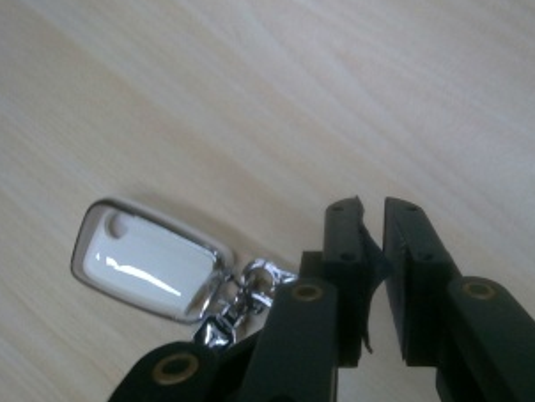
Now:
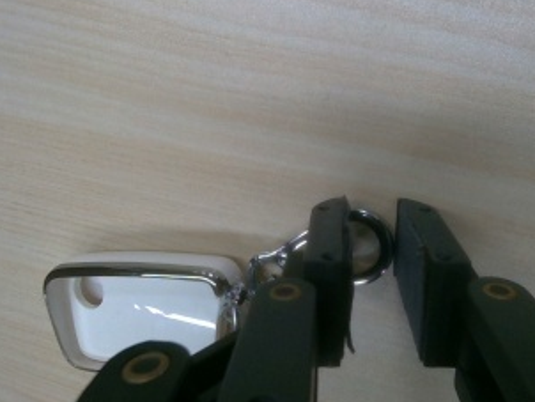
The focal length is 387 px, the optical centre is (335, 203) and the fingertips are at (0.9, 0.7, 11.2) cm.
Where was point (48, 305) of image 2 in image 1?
[82, 225]
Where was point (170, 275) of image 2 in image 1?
[186, 240]
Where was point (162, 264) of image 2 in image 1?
[184, 230]
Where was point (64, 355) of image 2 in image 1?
[71, 265]
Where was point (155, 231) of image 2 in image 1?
[183, 204]
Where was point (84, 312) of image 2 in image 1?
[102, 238]
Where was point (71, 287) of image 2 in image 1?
[104, 216]
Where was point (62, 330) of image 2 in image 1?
[80, 246]
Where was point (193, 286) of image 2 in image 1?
[194, 254]
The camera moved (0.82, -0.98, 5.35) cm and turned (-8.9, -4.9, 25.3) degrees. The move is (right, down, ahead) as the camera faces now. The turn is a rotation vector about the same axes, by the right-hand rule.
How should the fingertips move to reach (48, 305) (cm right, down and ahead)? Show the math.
Match in image 1: (82, 225)
Lens distortion: small
With the camera's turn undone = (82, 225) rotated by (8.9, 4.9, -25.3) degrees = (148, 260)
Disparity in x = 148 − 48 = 100 px
Pixels from centre = 148 − 335 = -187 px
Depth = (focal length × move right − pixels from centre × move ahead) / disparity = (387 × 0.82 − (-187) × 5.35) / 100 = (317.34 − (-1000.45)) / 100 = 1317.79 / 100 = 13.2 cm
Right of the camera = (x − centre x) × depth / focal length = (48 − 335) × 13.2 / 387 = -9.8 cm
Down from the camera = (y − centre y) × depth / focal length = (305 − 203) × 13.2 / 387 = 3.5 cm
Offset = (right, down, depth) − fingertips = (-9.8, 3.5, 13.2) − (0.9, 0.7, 11.2) = (-10.7, 2.8, 2.0) cm
Between the fingers? no
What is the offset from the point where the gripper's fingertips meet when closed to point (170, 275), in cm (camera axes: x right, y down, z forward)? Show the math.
Match in image 1: (186, 240)
Lens distortion: small
With the camera's turn undone = (186, 240) rotated by (8.9, 4.9, -25.3) degrees = (240, 232)
Disparity in x = 240 − 170 = 70 px
Pixels from centre = 240 − 335 = -95 px
Depth = (focal length × move right − pixels from centre × move ahead) / disparity = (387 × 0.82 − (-95) × 5.35) / 70 = (317.34 − (-508.25)) / 70 = 825.59 / 70 = 11.8 cm
Right of the camera = (x − centre x) × depth / focal length = (170 − 335) × 11.8 / 387 = -5.0 cm
Down from the camera = (y − centre y) × depth / focal length = (275 − 203) × 11.8 / 387 = 2.2 cm
Offset = (right, down, depth) − fingertips = (-5.0, 2.2, 11.8) − (0.9, 0.7, 11.2) = (-5.9, 1.5, 0.6) cm
Between the fingers? no
